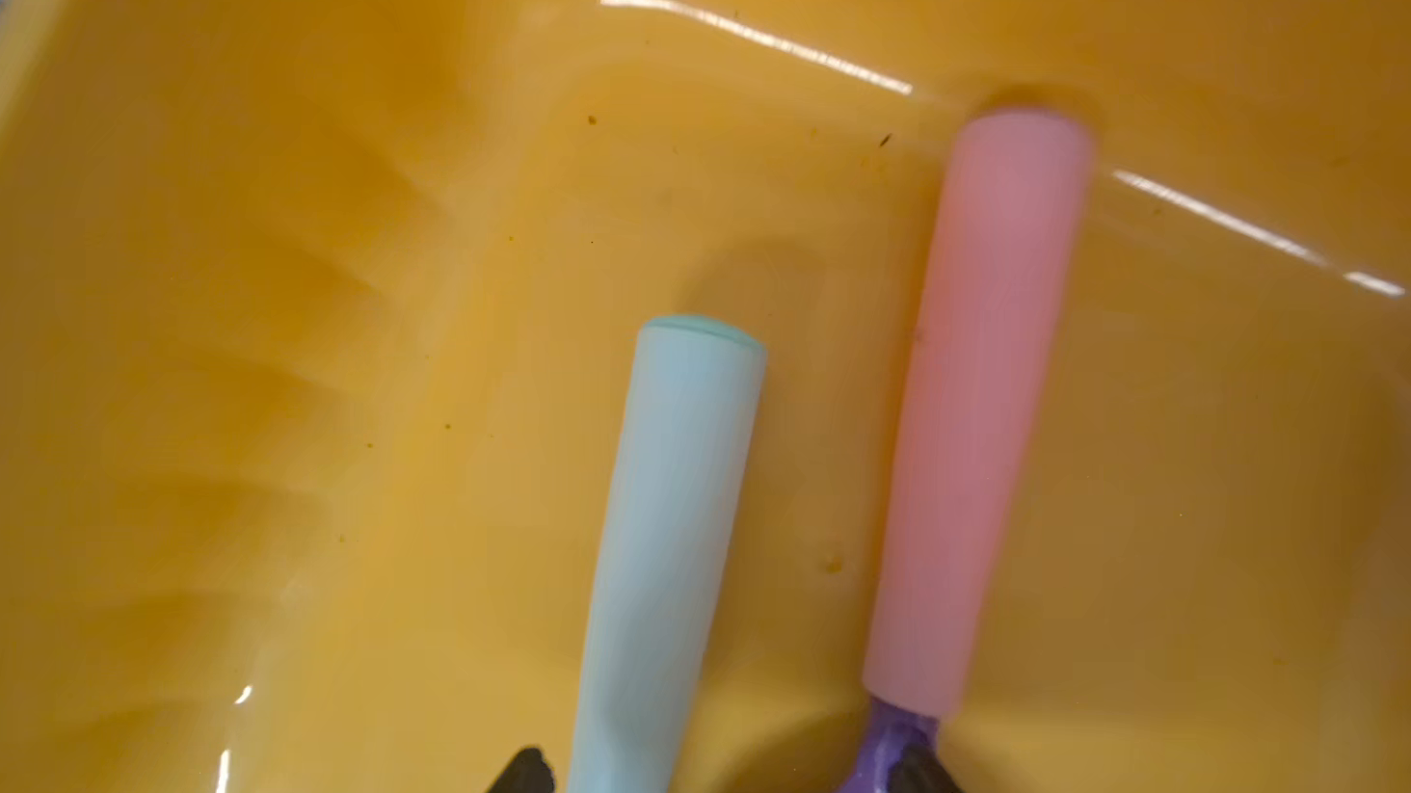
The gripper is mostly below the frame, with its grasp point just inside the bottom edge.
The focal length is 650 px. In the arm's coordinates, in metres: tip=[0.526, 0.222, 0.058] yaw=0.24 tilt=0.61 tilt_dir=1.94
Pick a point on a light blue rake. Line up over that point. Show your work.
Light blue rake: at (671, 599)
Where the gripper would land: (745, 721)
Error right in the image: about -0.011 m
Error up in the image: about 0.023 m
Image right, in the arm's axes = (cos(yaw), sin(yaw)) = (cos(0.24), sin(0.24)) = (0.971, 0.238)
Image up, in the arm's axes = (-sin(yaw), cos(yaw)) = (-0.238, 0.971)
Move = error right * image right + error up * image up = -0.011 * (0.971, 0.238) + 0.023 * (-0.238, 0.971) = (-0.016, 0.020) m
New position = tip + move = (0.526, 0.222) + (-0.016, 0.020) = (0.510, 0.242) m
Distance to move = sqrt((-0.016)^2 + 0.020^2) = 0.026 m
Lined up already (within 0.02 m)? 0.026 >= 0.02, so no
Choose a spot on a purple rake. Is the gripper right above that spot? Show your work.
Purple rake: at (970, 449)
Where the gripper would land: (745, 721)
Error right in the image: about 0.039 m
Error up in the image: about 0.047 m
Image right, in the arm's axes = (cos(yaw), sin(yaw)) = (cos(0.24), sin(0.24)) = (0.971, 0.238)
Image up, in the arm's axes = (-sin(yaw), cos(yaw)) = (-0.238, 0.971)
Move = error right * image right + error up * image up = 0.039 * (0.971, 0.238) + 0.047 * (-0.238, 0.971) = (0.027, 0.055) m
New position = tip + move = (0.526, 0.222) + (0.027, 0.055) = (0.553, 0.277) m
Distance to move = sqrt(0.027^2 + 0.055^2) = 0.061 m
Lined up (within 0.02 m)? 0.061 >= 0.02, so no
